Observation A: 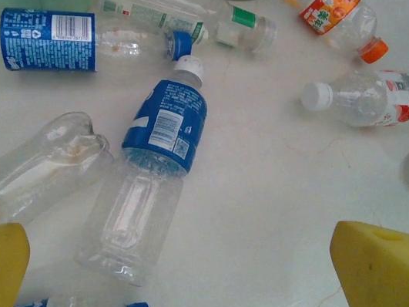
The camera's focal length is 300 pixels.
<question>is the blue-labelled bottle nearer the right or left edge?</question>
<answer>left</answer>
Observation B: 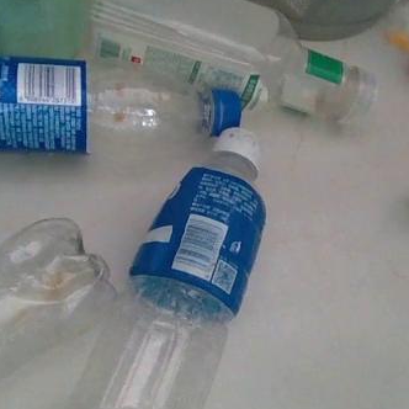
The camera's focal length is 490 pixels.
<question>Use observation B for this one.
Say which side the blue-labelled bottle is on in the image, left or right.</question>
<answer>left</answer>
